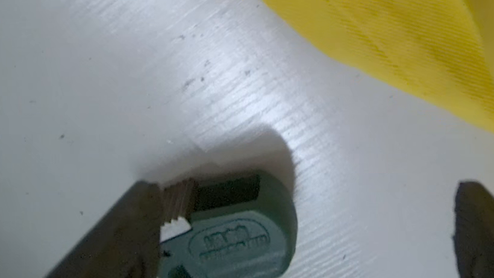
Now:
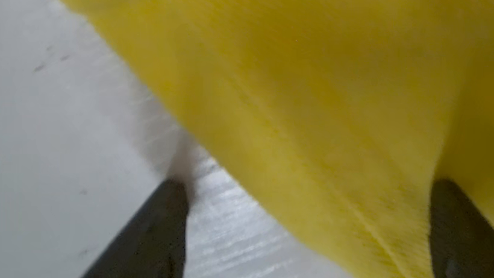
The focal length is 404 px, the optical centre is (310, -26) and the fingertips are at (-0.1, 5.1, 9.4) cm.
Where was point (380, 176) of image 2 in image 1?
out of view
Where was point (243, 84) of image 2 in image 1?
out of view
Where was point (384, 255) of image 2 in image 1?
[378, 51]
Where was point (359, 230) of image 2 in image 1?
[358, 34]
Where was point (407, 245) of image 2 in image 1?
[391, 42]
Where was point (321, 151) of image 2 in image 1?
out of view
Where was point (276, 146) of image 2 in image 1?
out of view
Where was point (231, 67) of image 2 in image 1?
out of view
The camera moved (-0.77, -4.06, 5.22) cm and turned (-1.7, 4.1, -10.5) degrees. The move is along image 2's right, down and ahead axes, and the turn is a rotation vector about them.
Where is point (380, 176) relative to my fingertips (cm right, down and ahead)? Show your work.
Match in image 1: out of view, so can't triangulate
Depth by eye ≈ 8.9 cm
Right of the camera ≈ 1.6 cm
Down from the camera ≈ 4.2 cm
Offset = (right, down, depth) − fingertips = (1.6, 4.2, 8.9) − (-0.1, 5.1, 9.4) = (1.7, -0.9, -0.5) cm
Between the fingers? maybe
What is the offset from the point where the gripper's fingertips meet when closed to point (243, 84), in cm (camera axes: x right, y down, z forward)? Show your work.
Match in image 1: out of view, so can't triangulate
Depth by eye ≈ 7.8 cm
Right of the camera = (x − centre x) × depth / focal length = (243 − 310) × 7.8 / 404 = -1.3 cm
Down from the camera = (y − centre y) × depth / focal length = (84 − (-26)) × 7.8 / 404 = 2.1 cm
Offset = (right, down, depth) − fingertips = (-1.3, 2.1, 7.8) − (-0.1, 5.1, 9.4) = (-1.2, -3.0, -1.6) cm
Between the fingers? no
